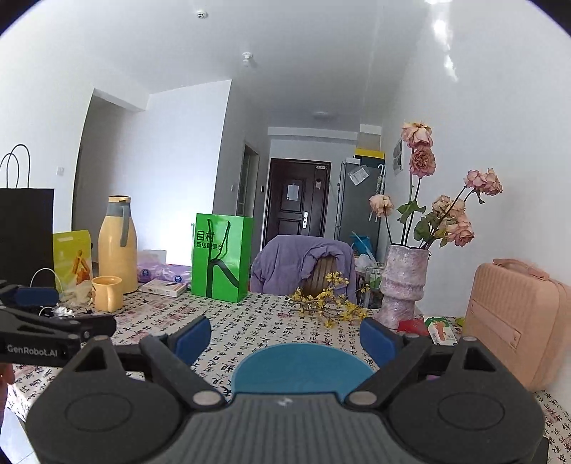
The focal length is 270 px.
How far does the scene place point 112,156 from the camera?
316.2 centimetres

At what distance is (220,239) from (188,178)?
8.439 ft

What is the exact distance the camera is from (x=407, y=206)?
58.1 cm

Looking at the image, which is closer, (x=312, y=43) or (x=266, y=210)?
(x=312, y=43)

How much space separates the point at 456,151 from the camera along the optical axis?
3.306 ft

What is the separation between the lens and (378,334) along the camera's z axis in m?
0.11

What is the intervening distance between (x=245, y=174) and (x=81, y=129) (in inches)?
106.47

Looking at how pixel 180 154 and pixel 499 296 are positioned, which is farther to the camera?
pixel 180 154

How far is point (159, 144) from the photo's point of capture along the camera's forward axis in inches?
118.19

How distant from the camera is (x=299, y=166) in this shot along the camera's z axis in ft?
16.16

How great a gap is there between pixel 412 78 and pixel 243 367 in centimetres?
238.0

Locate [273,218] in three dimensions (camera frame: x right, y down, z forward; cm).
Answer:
(-25.3, -76.9, 515.2)

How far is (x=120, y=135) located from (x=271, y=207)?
122.78 inches

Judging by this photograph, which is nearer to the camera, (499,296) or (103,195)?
(499,296)

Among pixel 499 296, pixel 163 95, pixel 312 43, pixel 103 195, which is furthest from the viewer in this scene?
pixel 103 195

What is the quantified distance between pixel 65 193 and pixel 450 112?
344.8 centimetres

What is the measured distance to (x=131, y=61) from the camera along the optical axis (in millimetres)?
2032

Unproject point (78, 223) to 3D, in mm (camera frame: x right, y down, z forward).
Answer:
(-3510, -587, 3440)

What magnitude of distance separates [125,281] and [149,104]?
11.516 ft

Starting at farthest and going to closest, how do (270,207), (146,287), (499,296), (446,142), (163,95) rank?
(270,207) → (163,95) → (446,142) → (146,287) → (499,296)

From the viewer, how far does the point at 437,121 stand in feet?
4.07

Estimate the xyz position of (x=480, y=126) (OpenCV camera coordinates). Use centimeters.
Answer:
(77.2, -52.4, 75.0)

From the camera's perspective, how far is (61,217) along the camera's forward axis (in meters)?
2.10
